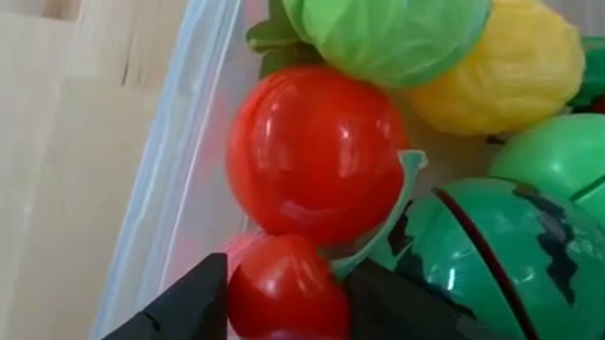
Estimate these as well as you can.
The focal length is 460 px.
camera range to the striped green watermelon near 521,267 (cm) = 10
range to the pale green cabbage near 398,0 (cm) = 11
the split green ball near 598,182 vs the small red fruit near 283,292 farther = split green ball
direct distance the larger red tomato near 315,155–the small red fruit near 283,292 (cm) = 4
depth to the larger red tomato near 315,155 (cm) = 12
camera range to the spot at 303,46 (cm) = 14
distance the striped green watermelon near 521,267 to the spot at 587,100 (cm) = 9
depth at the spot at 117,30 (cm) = 17
